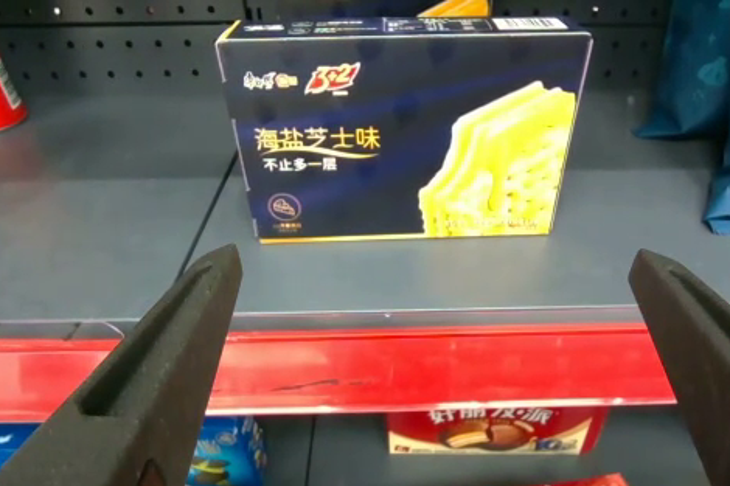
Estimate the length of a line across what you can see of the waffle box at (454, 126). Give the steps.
Real span ≈ 20.4 cm
Edge pixels: (235, 132), (574, 124)
Span in pixels = √((574 - 235)² + (132 - 124)²) = 339 px
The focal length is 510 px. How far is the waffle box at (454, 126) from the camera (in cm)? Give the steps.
Distance from the camera = focal length × real span / span in pixels = 510 × 20.4 / 339 = 30.7 cm
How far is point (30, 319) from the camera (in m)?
0.276
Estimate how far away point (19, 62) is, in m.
0.539
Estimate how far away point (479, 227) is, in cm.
34.4
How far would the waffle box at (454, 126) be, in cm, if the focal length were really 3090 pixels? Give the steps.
Distance from the camera = focal length × real span / span in pixels = 3090 × 20.4 / 339 = 185.9 cm
